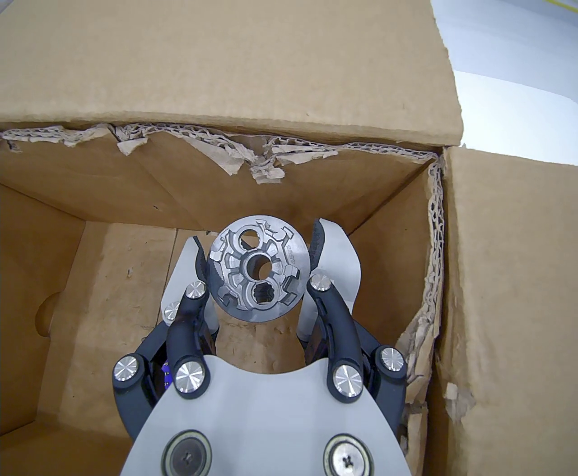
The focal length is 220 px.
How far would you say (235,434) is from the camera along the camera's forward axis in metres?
0.044

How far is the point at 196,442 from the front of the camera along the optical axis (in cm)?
4.3

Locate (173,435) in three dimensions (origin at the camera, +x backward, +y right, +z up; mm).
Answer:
(-44, -22, -45)

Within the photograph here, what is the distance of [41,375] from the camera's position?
21.9 cm

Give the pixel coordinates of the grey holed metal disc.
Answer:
(258, 274)

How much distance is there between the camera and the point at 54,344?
0.757 ft

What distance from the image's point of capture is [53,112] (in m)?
0.099

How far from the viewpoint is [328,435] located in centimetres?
4.4

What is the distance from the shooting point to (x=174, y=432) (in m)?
0.044

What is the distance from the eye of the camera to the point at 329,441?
0.043 meters

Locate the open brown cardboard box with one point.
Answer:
[135,180]

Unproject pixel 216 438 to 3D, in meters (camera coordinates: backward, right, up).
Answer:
(-0.044, -0.012, -0.045)
